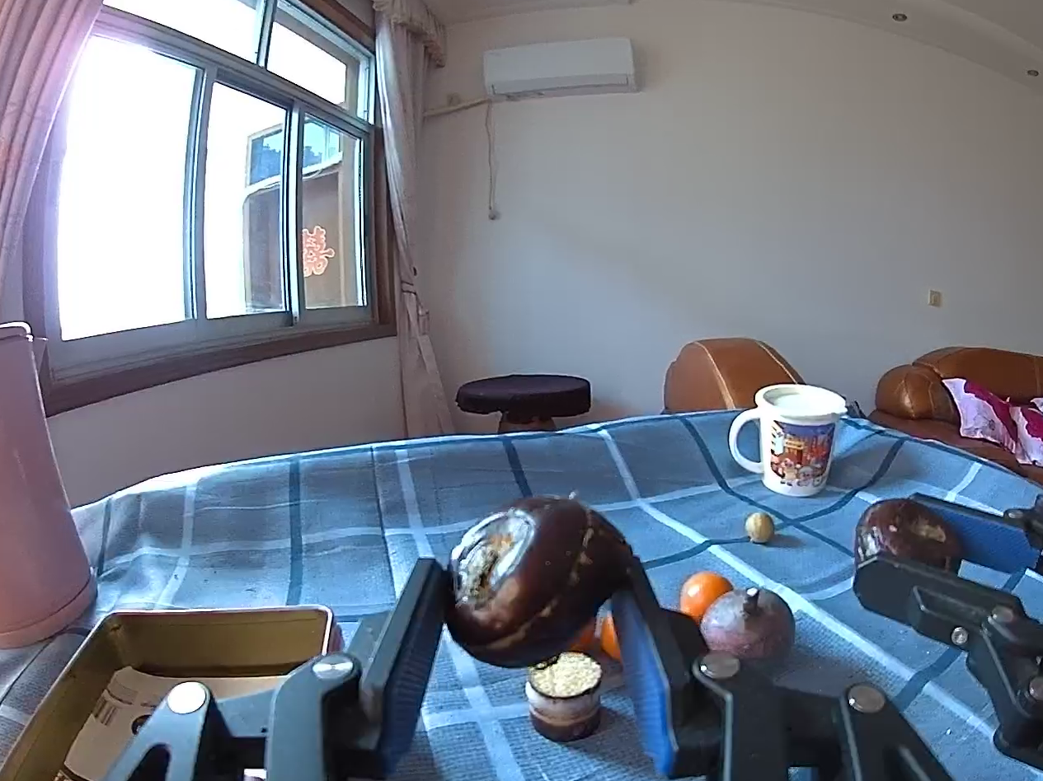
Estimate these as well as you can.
Would the gripper, opening to 0.9 inches, be too small for the dark brown round fruit seen at [533, 572]? True or false?
true

In the picture, would the dark brown round fruit seen at [533, 572] be moved right or left to get to the small yellow fruit seen at [758, 524]?
right

The small yellow fruit seen at [758, 524] is the goal; which way does the dark brown round fruit seen at [533, 572] move relative to the camera: farther or closer?
farther

